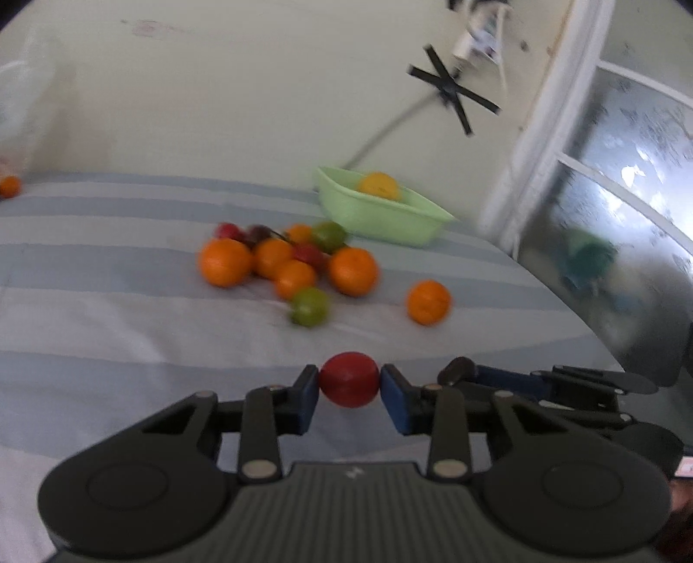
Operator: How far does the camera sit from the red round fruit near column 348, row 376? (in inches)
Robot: 5.3 in
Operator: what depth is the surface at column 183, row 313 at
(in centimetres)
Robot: 18.8 cm
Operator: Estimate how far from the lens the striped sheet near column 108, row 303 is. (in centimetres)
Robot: 16.6 cm
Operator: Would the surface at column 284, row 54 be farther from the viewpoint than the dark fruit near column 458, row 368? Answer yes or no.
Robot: Yes
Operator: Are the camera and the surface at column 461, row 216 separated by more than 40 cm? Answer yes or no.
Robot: Yes
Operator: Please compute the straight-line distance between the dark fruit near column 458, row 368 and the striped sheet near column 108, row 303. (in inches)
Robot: 9.0 in
